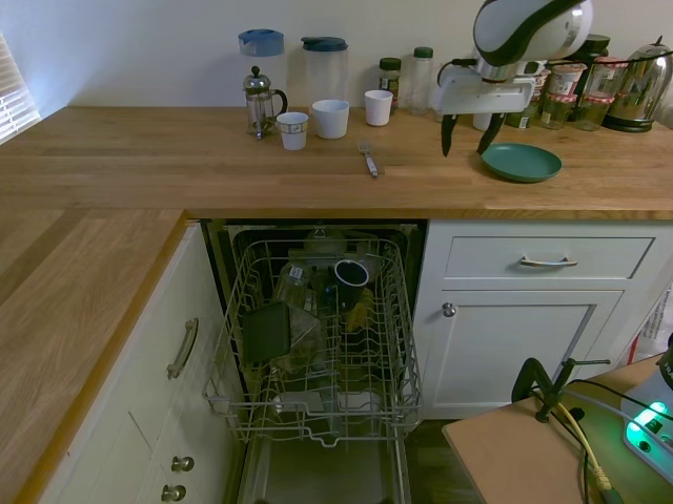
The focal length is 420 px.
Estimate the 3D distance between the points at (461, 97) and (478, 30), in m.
0.169
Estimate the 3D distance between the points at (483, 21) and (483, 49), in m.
0.037
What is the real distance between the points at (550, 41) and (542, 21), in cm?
7.2
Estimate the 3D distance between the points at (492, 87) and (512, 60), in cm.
17.9
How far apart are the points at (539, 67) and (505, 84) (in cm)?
6.1
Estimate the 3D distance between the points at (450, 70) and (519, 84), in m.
0.148
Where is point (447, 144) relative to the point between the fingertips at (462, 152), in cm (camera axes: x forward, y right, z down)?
-3.9, -4.1, -0.8
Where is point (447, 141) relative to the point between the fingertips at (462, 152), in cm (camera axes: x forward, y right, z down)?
-4.4, -4.3, -1.3
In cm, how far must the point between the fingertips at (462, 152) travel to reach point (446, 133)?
7.7
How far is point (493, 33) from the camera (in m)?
0.580
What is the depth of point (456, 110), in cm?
78.2
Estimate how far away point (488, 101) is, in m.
0.784
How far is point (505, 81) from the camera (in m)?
0.763
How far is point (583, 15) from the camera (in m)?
0.597
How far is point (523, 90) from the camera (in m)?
0.788
